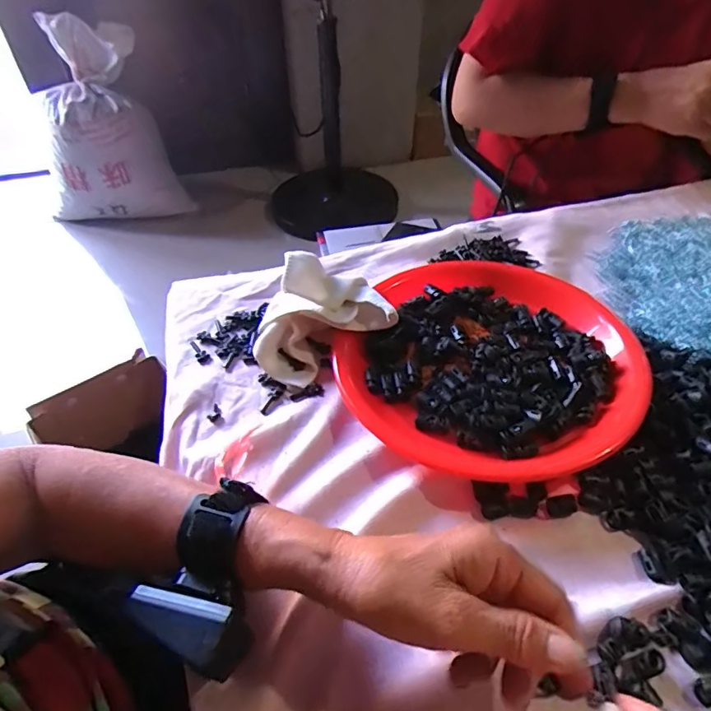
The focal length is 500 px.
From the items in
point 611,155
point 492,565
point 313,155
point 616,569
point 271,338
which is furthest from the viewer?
point 313,155

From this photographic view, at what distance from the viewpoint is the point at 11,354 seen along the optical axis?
5.426ft

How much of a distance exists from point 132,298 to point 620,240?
55.20 inches

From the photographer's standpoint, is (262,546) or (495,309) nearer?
(262,546)

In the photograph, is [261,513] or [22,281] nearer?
[261,513]

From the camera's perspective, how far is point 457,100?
71.5 centimetres

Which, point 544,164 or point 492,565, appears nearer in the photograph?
point 492,565

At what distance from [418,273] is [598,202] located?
29.3cm

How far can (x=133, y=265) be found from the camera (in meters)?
1.506

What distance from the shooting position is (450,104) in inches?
29.51

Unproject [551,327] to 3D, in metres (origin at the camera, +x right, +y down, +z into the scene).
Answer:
(0.185, -0.026, 0.466)

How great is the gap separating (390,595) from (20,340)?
1.804 metres

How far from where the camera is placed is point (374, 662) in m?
0.298

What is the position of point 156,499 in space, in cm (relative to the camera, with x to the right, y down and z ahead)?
(-11.8, 8.6, 29.4)

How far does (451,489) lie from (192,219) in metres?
1.338

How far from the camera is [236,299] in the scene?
51.5cm

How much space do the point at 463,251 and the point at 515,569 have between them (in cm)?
38.4

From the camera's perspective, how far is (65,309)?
5.226 feet

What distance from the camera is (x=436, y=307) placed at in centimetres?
47.9

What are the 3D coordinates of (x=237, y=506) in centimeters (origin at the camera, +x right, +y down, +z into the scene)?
(-6.8, 8.7, 28.7)

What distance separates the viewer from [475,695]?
283mm

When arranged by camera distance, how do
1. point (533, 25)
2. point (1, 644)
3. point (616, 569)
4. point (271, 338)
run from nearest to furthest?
1. point (1, 644)
2. point (616, 569)
3. point (271, 338)
4. point (533, 25)

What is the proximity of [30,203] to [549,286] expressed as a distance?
1564 mm
